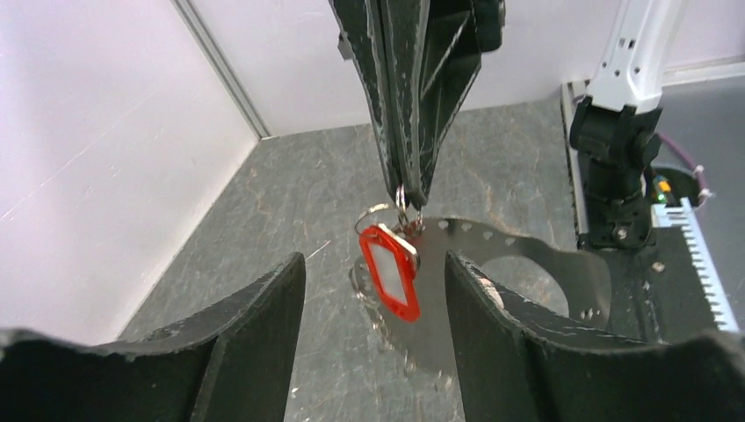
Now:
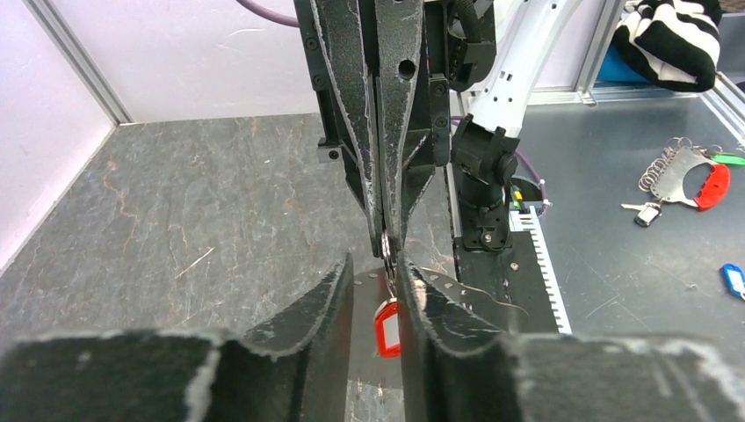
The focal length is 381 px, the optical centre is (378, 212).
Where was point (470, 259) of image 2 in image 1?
[598, 258]
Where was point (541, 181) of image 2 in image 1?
[698, 168]
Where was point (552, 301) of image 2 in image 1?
[715, 311]
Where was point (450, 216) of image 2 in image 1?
[574, 211]
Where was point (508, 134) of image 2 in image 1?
[640, 111]
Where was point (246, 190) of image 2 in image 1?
[361, 189]
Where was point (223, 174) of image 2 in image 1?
[341, 175]
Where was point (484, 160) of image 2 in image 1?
[613, 145]
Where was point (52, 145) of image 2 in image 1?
[212, 156]
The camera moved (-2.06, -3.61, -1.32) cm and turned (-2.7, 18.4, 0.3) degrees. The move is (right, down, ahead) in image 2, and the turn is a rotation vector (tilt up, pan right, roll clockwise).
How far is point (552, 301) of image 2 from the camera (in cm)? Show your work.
In image 1: (715, 311)
Lens distortion: small
Without the rotation = (715, 311) rotated by (2.7, -18.4, -0.3) degrees = (539, 274)
Shift in y = 274 − 301 = -27 px
Pixels from centre = 274 − 212 = 62 px
Depth = (focal length × move down − pixels from centre × move ahead) / shift = (381 × (-3.61) − 62 × (-1.32)) / (-27) = (-1375.41 − (-81.84)) / (-27) = -1293.57 / (-27) = 47.9 cm
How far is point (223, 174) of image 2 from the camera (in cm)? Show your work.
In image 1: (341, 175)
Lens distortion: small
Without the rotation = (341, 175) rotated by (2.7, -18.4, -0.3) degrees = (208, 153)
Shift in y = 153 − 174 = -21 px
Pixels from centre = 153 − 212 = -59 px
Depth = (focal length × move down − pixels from centre × move ahead) / shift = (381 × (-3.61) − (-59) × (-1.32)) / (-21) = (-1375.41 − 77.88) / (-21) = -1453.29 / (-21) = 69.2 cm
